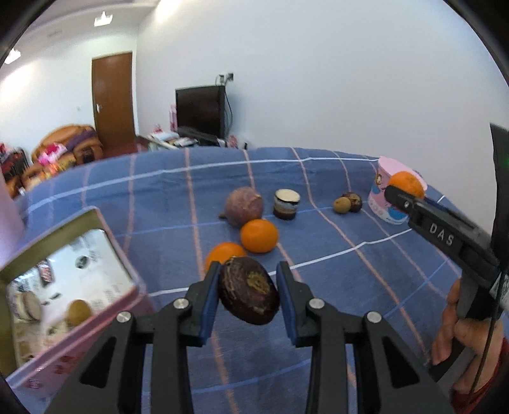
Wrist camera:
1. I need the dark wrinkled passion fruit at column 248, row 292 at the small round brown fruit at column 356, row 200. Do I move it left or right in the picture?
right
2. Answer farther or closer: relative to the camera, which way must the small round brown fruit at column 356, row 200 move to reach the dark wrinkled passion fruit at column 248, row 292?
closer
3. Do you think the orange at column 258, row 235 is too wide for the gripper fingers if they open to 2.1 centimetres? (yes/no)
yes
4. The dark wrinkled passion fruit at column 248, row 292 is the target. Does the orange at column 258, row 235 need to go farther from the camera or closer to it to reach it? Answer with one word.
closer
